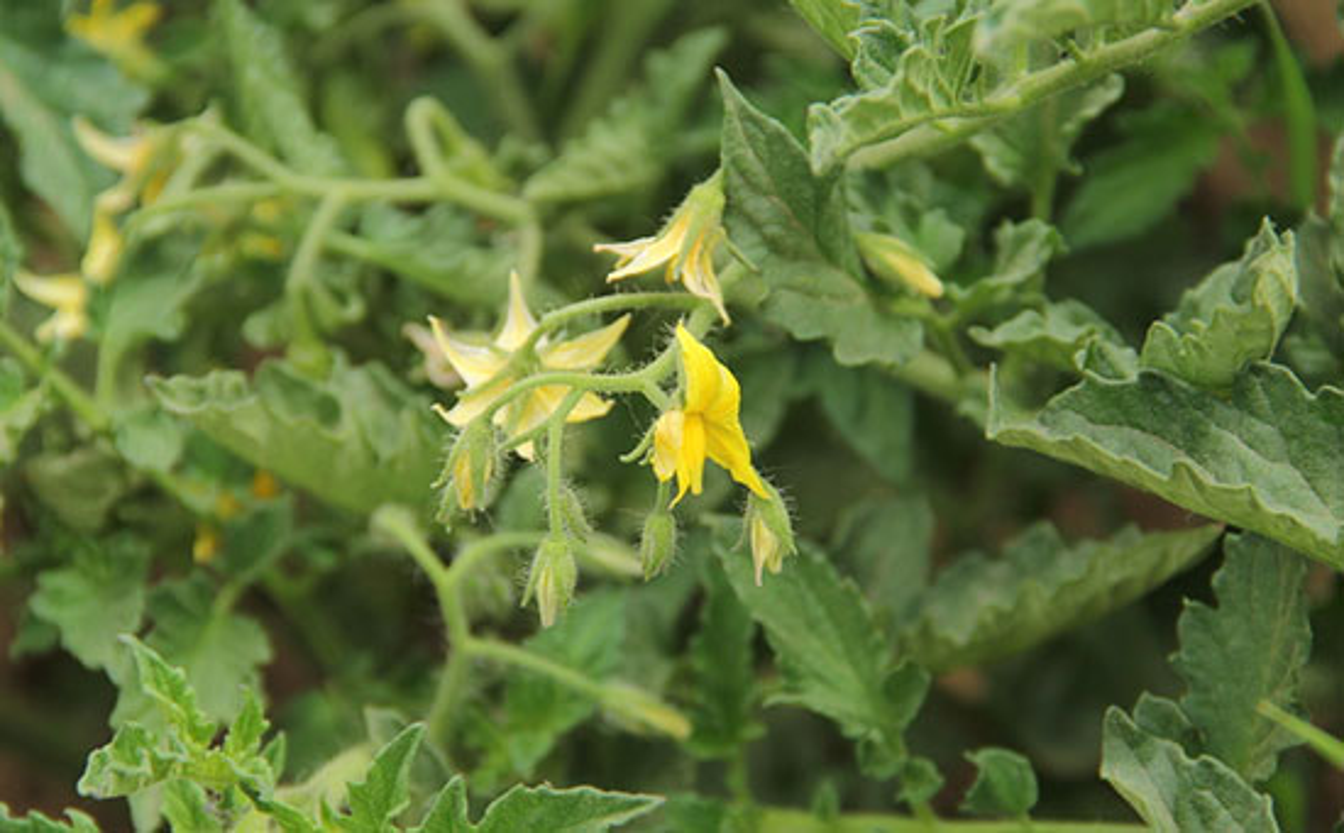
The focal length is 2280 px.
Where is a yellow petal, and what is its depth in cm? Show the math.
Location: (697, 372)
Endpoints: (682, 326), (704, 409)
Apparent size = sqrt((704 - 682)^2 + (409 - 326)^2) = 86 px
Real size ≈ 1.1 cm
Depth = focal length * real size / apparent size = 2280 * 1.1 / 86 = 29.2 cm
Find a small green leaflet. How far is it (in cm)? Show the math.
Location: (1042, 592)
Endpoints: (902, 638), (1220, 531)
Apparent size = sqrt((1220 - 902)^2 + (638 - 531)^2) = 336 px
Real size ≈ 5.0 cm
Depth = focal length * real size / apparent size = 2280 * 5.0 / 336 = 33.9 cm
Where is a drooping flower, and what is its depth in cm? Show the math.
Location: (502, 377)
Endpoints: (458, 374), (604, 357)
Apparent size = sqrt((604 - 458)^2 + (374 - 357)^2) = 147 px
Real size ≈ 2.0 cm
Depth = focal length * real size / apparent size = 2280 * 2.0 / 147 = 31.0 cm
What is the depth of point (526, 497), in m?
0.359
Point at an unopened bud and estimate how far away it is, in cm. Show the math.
Location: (768, 533)
Endpoints: (758, 585), (768, 484)
Apparent size = sqrt((768 - 758)^2 + (585 - 484)^2) = 101 px
Real size ≈ 1.3 cm
Depth = focal length * real size / apparent size = 2280 * 1.3 / 101 = 29.3 cm
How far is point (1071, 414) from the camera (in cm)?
29.4
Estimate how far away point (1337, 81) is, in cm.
39.4
